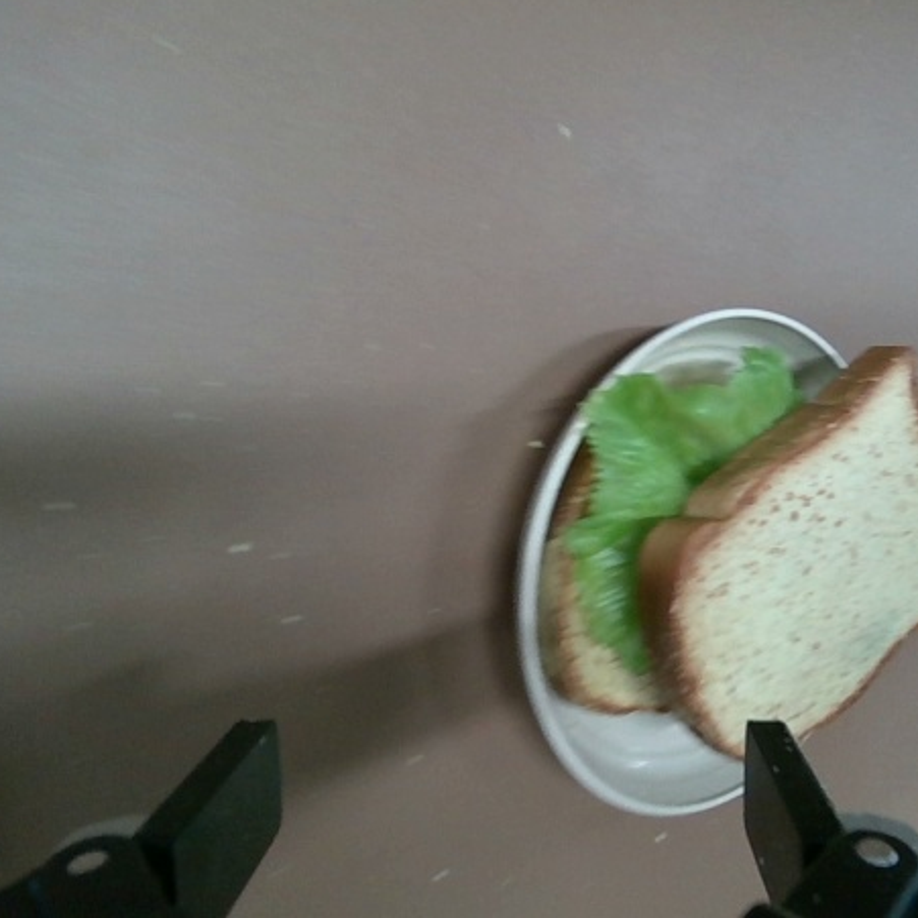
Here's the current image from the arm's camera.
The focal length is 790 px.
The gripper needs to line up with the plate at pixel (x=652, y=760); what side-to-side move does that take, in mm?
Right: 45 mm
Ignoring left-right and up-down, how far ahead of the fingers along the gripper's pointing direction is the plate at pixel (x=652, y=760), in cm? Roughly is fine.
15 cm
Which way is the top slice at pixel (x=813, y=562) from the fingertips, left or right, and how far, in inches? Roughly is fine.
Right: 4 in
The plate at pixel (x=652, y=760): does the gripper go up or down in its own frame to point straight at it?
Down
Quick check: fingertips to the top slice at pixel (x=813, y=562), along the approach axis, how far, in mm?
117 mm
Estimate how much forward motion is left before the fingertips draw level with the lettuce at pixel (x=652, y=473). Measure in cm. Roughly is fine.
11 cm
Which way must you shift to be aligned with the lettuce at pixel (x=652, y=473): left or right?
Right
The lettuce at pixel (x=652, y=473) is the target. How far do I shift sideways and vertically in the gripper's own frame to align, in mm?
Right: 40 mm, up: 41 mm
